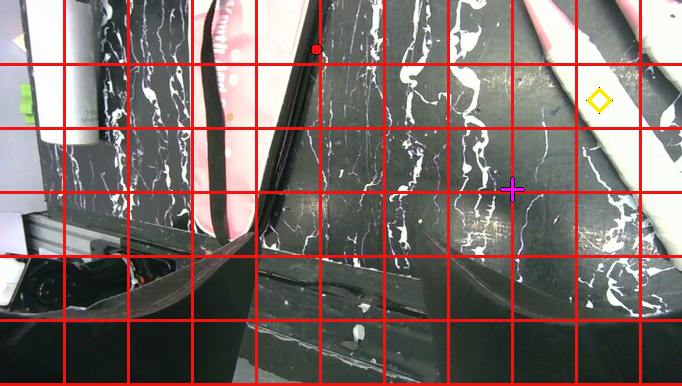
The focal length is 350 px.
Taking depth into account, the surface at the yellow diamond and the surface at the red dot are 230 mm apart.
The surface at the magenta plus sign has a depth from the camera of 266 mm.
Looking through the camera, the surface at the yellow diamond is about 218 mm away.
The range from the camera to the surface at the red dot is 326 mm.
